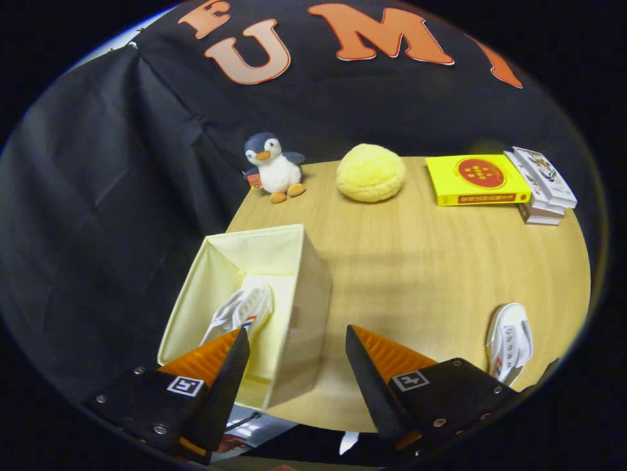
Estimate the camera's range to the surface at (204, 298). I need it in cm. 30.9 centimetres or so.
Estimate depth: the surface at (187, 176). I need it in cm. Its depth is about 80.4 centimetres.
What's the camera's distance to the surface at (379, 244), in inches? Maybe 16.9 inches.
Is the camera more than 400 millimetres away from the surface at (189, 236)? yes
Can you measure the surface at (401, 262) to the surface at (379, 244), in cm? Roughly 6.5 centimetres in a straight line.
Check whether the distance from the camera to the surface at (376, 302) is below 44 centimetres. yes
